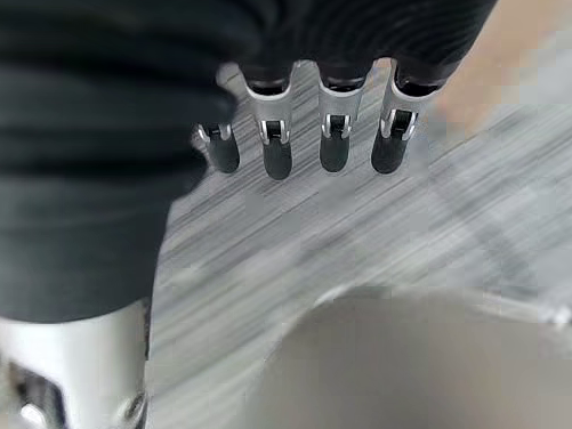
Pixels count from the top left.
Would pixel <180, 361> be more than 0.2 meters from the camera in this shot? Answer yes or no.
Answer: Yes
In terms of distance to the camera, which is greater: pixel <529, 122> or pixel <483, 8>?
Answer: Pixel <529, 122>
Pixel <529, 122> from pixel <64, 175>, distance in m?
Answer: 0.697 meters
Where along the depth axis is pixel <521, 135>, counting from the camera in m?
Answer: 0.597 meters
